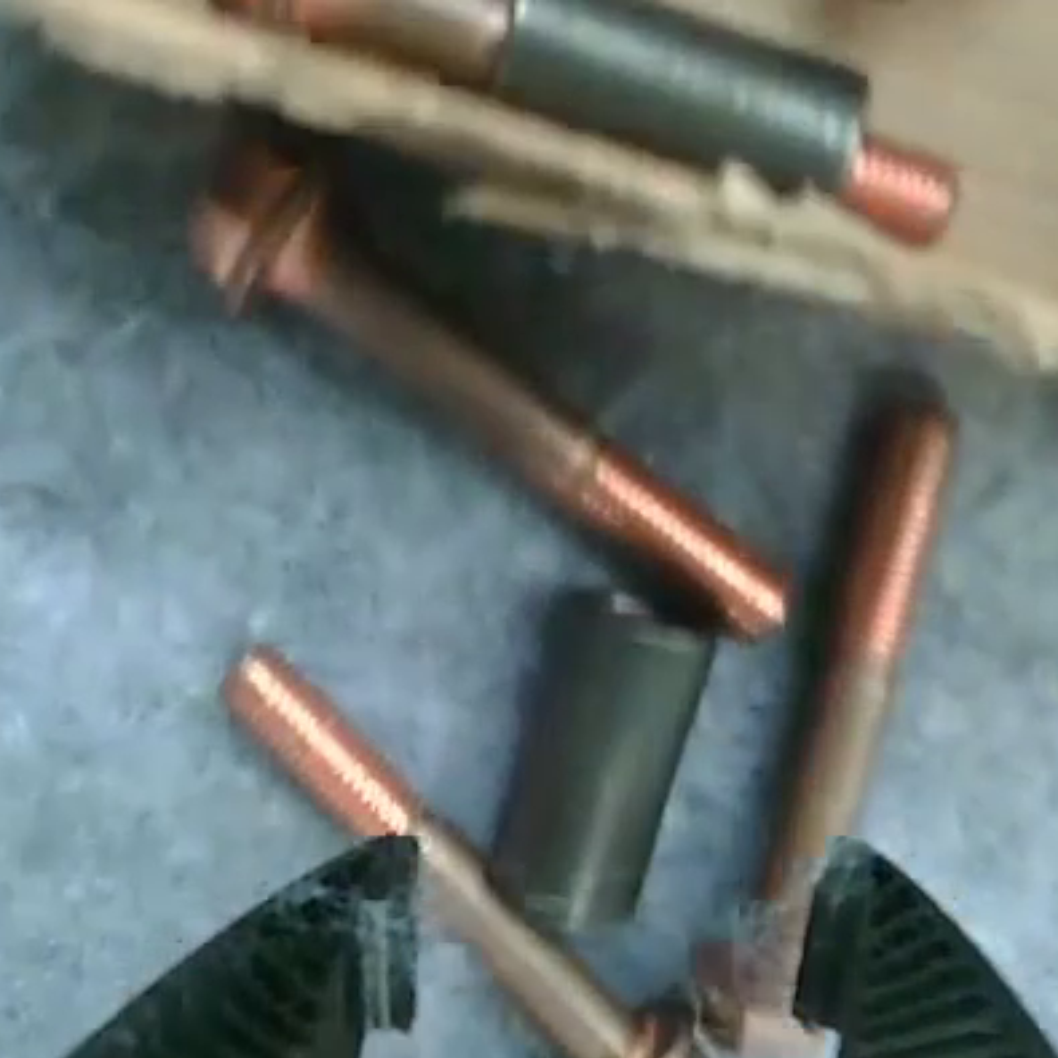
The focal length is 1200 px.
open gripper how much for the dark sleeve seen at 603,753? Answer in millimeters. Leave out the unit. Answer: 18
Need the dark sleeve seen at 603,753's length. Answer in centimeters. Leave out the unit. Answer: 3.8
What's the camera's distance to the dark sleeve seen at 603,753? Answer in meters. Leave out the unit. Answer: 0.131
